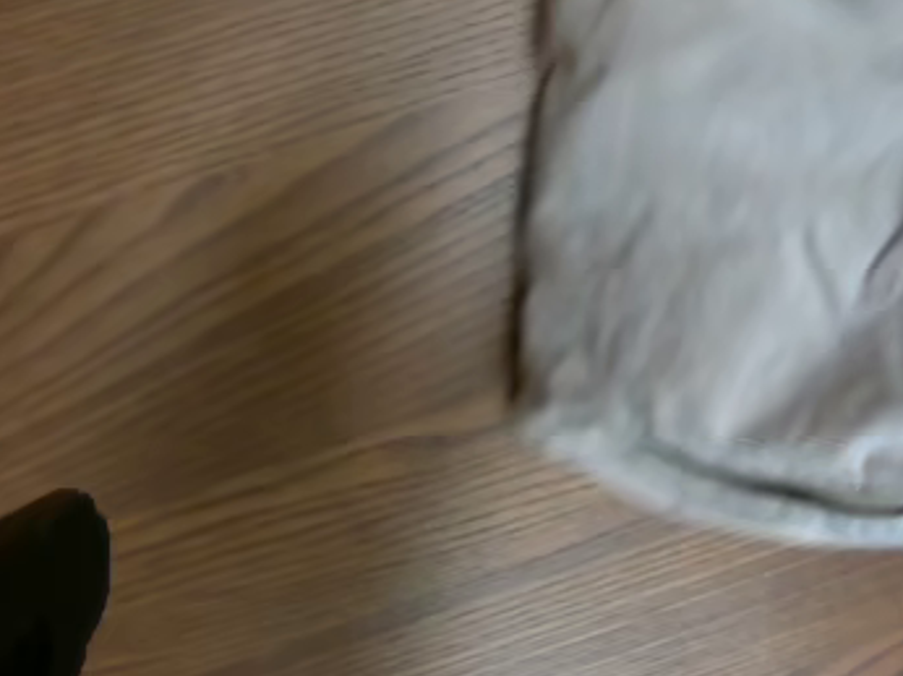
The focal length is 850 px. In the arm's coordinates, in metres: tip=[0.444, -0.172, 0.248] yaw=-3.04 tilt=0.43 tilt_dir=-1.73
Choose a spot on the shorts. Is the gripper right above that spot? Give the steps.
Shorts: pixel (880, 212)
Where the gripper would land: (440, 299)
Offset right in the picture ≈ 0.191 m
Offset up in the picture ≈ 0.039 m
Picture right, in the arm's axes = (cos(yaw), sin(yaw)) = (cos(-3.04), sin(-3.04)) = (-0.995, -0.101)
Picture up, in the arm's axes = (-sin(yaw), cos(yaw)) = (0.101, -0.995)
Move = offset right × picture right + offset up × picture up = 0.191 × (-0.995, -0.101) + 0.039 × (0.101, -0.995) = (-0.186, -0.058) m
Goal = tip + move = (0.444, -0.172) + (-0.186, -0.058) = (0.258, -0.230) m
Length of the move = √((-0.186)² + (-0.058)²) = 0.195 m
Lined up (within 0.02 m)? 0.195 ≥ 0.02, so no
